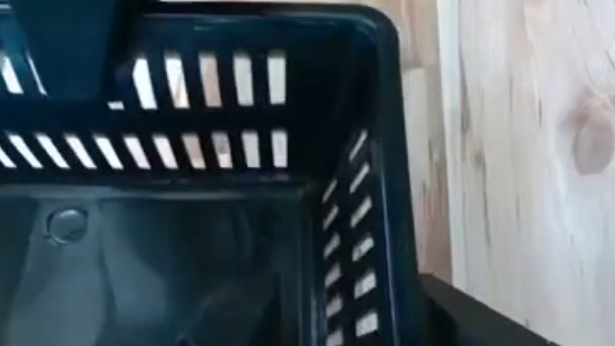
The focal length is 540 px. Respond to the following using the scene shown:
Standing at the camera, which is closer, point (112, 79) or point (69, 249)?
point (112, 79)

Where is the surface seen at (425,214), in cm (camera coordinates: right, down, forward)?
(5.9, 2.1, 27.2)

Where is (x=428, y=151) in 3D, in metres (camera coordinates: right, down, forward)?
(0.063, -0.011, 0.283)

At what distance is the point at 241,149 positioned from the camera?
0.555 feet

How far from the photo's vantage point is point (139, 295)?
0.17 meters

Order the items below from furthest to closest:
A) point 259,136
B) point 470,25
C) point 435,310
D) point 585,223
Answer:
1. point 470,25
2. point 585,223
3. point 259,136
4. point 435,310

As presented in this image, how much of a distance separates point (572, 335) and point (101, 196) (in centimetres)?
19.6

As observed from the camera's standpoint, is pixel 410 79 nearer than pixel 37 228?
No

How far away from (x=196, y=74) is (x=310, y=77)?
1.16 inches

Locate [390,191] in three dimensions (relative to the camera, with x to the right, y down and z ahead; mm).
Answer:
(16, 4, 106)

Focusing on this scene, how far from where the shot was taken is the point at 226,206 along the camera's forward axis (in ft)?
0.60

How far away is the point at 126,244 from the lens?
0.18m

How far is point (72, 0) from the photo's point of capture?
0.381 ft

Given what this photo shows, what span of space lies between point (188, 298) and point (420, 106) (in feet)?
0.58

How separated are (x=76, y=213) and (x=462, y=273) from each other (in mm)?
170

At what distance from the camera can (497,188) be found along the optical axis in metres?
0.26

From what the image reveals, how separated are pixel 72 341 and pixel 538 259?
193 mm

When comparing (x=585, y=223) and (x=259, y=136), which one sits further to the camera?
(x=585, y=223)

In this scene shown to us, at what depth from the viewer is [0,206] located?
0.18 metres

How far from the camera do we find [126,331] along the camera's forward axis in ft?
0.54

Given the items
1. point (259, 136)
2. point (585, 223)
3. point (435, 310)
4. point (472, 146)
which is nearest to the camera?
point (435, 310)

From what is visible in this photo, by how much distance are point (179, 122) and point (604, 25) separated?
219 millimetres

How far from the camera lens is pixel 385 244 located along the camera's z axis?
10.4 cm
